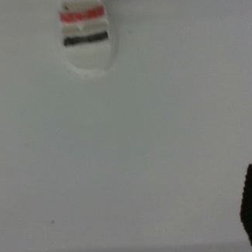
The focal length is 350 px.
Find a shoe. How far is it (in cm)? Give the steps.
Pixel: (86, 27)
Edges: (60, 25), (108, 18)
Apparent span = √((108 - 60)² + (25 - 18)²) = 49 px
Actual span ≈ 4.3 cm
Depth = focal length · actual span / apparent span = 350 · 4.3 / 49 = 30.7 cm
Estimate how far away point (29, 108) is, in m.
0.34
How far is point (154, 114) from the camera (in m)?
0.33
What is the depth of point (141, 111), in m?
0.33
